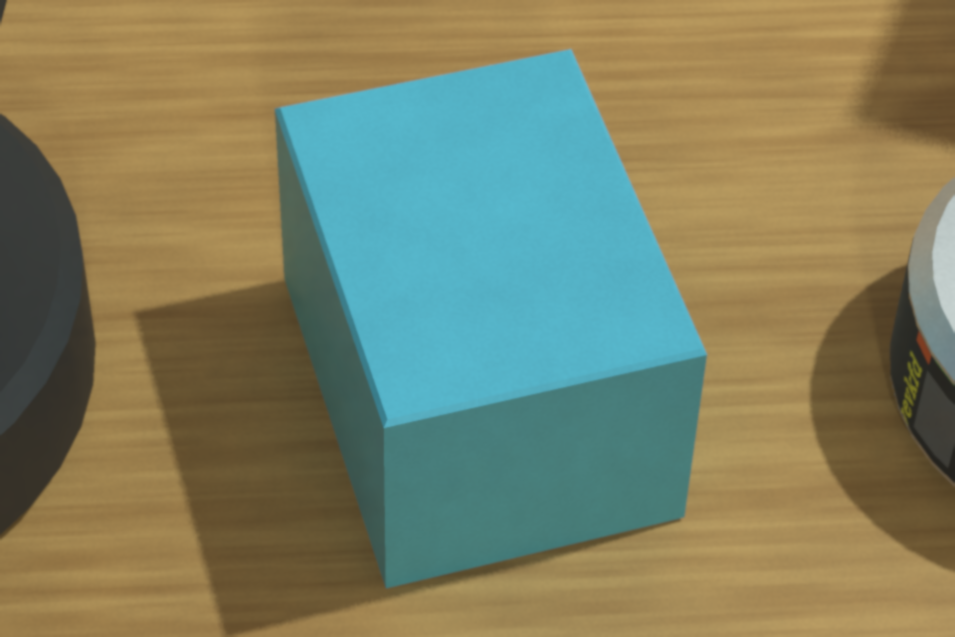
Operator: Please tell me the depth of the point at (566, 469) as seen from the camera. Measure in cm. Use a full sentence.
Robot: The image puts the point at (566, 469) at a depth of 49.5 cm.
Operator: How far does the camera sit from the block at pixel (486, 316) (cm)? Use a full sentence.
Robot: Measured from the camera, the block at pixel (486, 316) is 48.3 cm away.
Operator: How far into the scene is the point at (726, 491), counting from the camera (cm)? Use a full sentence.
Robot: In camera coordinates, the point at (726, 491) has a depth of 52.5 cm.
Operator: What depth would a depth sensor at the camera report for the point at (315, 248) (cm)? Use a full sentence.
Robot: Measured from the camera, the point at (315, 248) is 50.2 cm away.
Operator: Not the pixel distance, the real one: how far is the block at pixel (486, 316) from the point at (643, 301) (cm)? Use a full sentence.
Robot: distance from the block at pixel (486, 316) to the point at (643, 301) is roughly 2.9 cm
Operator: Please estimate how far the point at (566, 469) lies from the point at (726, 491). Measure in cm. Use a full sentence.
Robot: The distance of the point at (566, 469) from the point at (726, 491) is about 4.4 cm.
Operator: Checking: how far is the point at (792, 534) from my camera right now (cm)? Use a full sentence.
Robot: From the look of it, the point at (792, 534) is 51.8 cm from the camera.
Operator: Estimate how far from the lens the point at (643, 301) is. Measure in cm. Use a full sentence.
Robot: The range from the camera to the point at (643, 301) is 48.6 cm.
